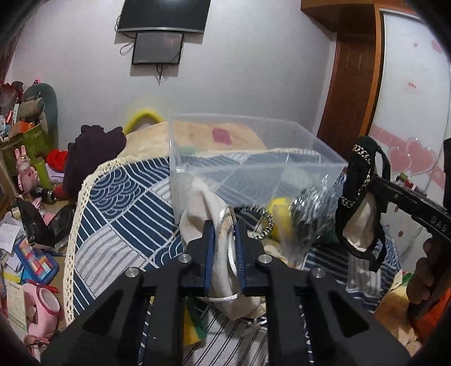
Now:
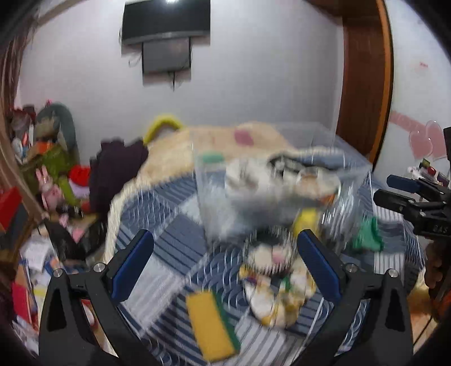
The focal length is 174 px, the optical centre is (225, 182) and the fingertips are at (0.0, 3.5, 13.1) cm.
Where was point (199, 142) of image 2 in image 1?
[178, 135]
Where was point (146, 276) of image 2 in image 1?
[108, 251]
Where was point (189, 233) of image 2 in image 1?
[158, 215]
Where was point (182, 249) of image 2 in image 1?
[149, 229]
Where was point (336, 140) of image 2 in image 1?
[315, 139]
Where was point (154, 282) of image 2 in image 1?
[116, 258]
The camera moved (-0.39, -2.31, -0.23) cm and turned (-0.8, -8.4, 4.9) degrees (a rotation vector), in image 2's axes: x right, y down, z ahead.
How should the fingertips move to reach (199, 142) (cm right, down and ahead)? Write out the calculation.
Same point in image 1: (178, 135)
Lens distortion: too large to triangulate
Depth: about 28.4 cm
Right of the camera = (x - centre x) * depth / focal length = (199 - 225) * 28.4 / 174 = -4.2 cm
Down from the camera = (y - centre y) * depth / focal length = (142 - 182) * 28.4 / 174 = -6.5 cm
Offset = (right, down, depth) - fingertips = (-4.2, -6.5, 28.4) - (0.0, 3.5, 13.1) = (-4.2, -10.0, 15.3) cm
Between the fingers? no
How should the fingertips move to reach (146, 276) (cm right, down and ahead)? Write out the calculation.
Same point in image 1: (108, 251)
Lens distortion: too large to triangulate
Depth: about 16.1 cm
Right of the camera: about -9.1 cm
Down from the camera: about 10.7 cm
Offset = (right, down, depth) - fingertips = (-9.1, 10.7, 16.1) - (0.0, 3.5, 13.1) = (-9.1, 7.2, 3.0) cm
Between the fingers? no
